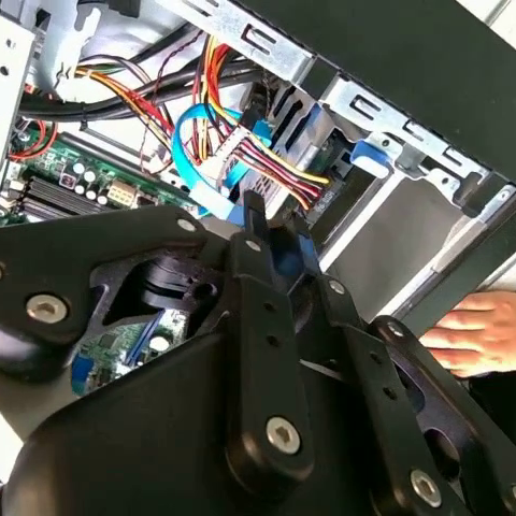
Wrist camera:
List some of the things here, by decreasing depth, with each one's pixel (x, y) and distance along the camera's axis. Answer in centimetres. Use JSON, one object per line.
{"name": "black cable", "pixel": [170, 40], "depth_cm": 28.7}
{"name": "black cable", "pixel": [165, 96], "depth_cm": 25.4}
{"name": "black cable", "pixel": [31, 105], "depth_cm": 23.7}
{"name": "blue flat cable", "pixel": [204, 194], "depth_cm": 15.8}

